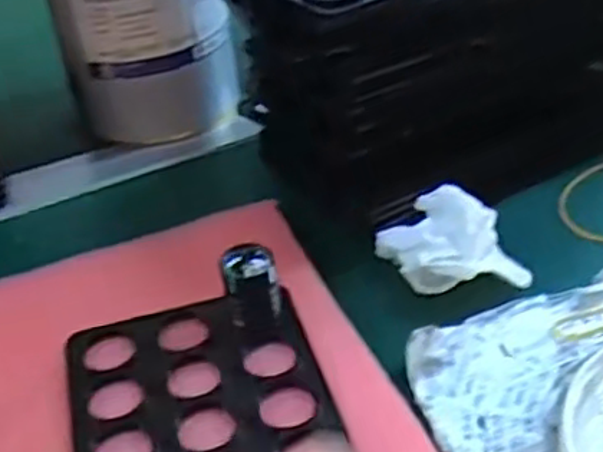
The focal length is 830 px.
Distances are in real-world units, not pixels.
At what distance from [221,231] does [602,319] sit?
182 millimetres

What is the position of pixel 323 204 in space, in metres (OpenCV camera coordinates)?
(0.011, -0.011, 0.423)

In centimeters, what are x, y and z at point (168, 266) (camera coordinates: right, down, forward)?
(-6.3, 1.9, 39.2)

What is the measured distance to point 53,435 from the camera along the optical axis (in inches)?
12.45

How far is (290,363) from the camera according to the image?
1.109 feet

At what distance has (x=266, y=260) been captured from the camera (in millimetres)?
341

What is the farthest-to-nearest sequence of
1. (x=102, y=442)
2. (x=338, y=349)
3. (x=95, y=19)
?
(x=95, y=19)
(x=338, y=349)
(x=102, y=442)

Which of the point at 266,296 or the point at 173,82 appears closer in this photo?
the point at 266,296

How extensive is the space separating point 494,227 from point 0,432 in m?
0.233

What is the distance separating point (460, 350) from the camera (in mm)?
348

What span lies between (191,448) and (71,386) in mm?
61

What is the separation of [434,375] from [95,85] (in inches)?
10.76

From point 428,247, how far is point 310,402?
9.5cm

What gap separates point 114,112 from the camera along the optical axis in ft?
1.634

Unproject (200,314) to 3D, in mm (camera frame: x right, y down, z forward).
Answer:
(-44, 39, 362)

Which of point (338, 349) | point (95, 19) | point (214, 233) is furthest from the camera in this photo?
point (95, 19)

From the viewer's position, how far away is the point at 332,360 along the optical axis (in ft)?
1.110

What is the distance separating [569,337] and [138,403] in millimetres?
182

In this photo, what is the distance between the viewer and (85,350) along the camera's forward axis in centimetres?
35.1

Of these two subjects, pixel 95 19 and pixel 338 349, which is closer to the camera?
pixel 338 349

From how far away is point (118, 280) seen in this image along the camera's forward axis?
1.274 feet

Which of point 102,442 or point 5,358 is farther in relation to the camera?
point 5,358

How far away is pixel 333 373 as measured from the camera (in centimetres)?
33.3
